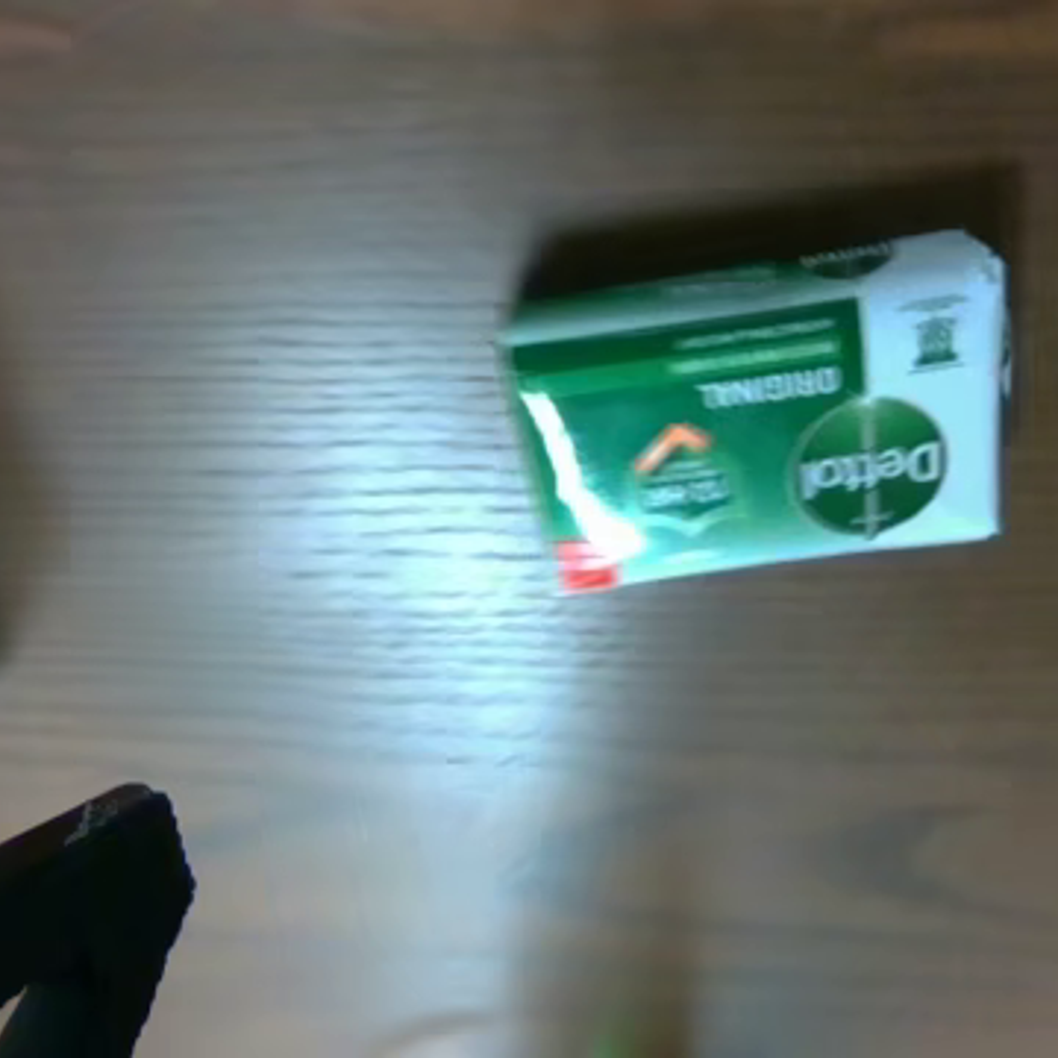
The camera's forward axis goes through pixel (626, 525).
Question: Determine the 3D coordinates of the green label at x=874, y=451 in the camera frame, defined as x right, y down, z forward, and express them in millimeters.
Answer: (45, -13, 173)

